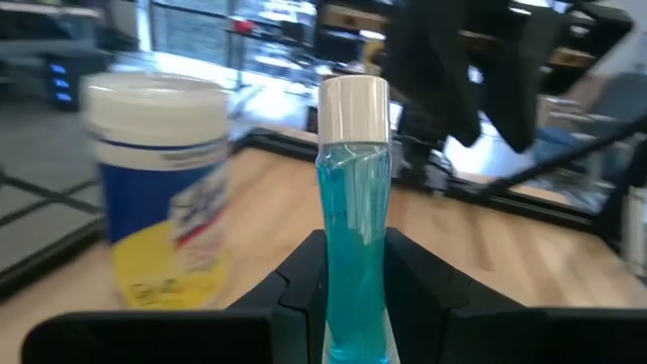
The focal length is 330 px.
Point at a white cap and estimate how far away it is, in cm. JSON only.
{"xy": [354, 95], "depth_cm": 9.4}
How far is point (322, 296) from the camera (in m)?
0.083
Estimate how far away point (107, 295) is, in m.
0.324
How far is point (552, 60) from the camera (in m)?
0.203
